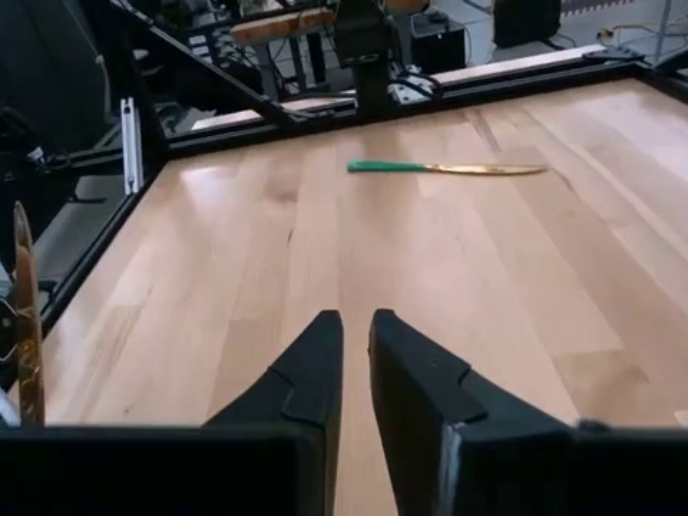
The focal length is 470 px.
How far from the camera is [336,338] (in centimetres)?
8.7

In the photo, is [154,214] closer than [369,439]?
No

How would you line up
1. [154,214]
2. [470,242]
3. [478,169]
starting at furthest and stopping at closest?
[154,214] → [478,169] → [470,242]

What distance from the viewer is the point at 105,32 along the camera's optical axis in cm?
63.3

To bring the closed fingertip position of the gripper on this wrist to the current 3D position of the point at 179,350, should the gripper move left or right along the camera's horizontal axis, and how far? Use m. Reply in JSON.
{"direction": "left", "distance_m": 0.138}

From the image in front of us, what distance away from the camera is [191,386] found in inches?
13.40

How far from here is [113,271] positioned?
1.612ft

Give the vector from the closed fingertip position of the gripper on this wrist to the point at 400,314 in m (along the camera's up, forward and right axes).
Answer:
(-0.026, 0.259, 0.040)

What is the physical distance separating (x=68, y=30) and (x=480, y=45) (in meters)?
2.90

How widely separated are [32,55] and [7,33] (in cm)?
16.2

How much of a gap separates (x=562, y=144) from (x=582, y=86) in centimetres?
19.8

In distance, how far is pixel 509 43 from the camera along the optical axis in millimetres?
3600

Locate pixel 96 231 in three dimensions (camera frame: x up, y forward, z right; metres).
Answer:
(0.033, 0.569, -0.313)

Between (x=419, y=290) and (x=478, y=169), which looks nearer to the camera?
(x=419, y=290)

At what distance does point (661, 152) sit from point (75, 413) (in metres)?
0.60

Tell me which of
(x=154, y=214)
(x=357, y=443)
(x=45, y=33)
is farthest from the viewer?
(x=45, y=33)

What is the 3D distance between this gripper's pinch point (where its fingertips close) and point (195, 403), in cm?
25.7

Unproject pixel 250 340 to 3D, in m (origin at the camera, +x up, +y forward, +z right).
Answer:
(-0.066, 0.371, -0.076)

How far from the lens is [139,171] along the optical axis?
0.67 metres

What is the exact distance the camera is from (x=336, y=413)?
79mm

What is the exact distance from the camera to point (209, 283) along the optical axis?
1.456ft

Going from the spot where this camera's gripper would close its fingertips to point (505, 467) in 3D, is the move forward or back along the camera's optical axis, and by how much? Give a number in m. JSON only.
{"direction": "back", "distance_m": 0.062}

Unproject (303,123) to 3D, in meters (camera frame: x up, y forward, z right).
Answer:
(0.206, 0.713, -0.064)

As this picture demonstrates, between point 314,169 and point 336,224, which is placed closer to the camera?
point 336,224

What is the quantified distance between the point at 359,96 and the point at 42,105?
2803 millimetres

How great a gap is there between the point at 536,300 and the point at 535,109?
1.284 feet

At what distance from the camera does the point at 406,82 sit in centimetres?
72.8
